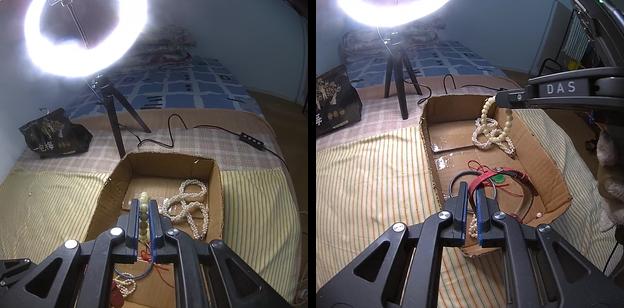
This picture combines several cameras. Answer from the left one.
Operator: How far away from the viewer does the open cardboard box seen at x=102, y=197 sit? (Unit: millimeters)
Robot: about 211 millimeters
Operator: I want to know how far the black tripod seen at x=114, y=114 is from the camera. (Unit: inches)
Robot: about 12.1 inches
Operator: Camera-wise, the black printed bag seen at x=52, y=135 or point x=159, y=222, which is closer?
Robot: point x=159, y=222
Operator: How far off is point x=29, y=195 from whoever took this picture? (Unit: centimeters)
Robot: about 30.3 centimeters
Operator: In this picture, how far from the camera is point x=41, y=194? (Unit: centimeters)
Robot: about 29.9 centimeters
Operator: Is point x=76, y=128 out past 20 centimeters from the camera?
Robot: yes
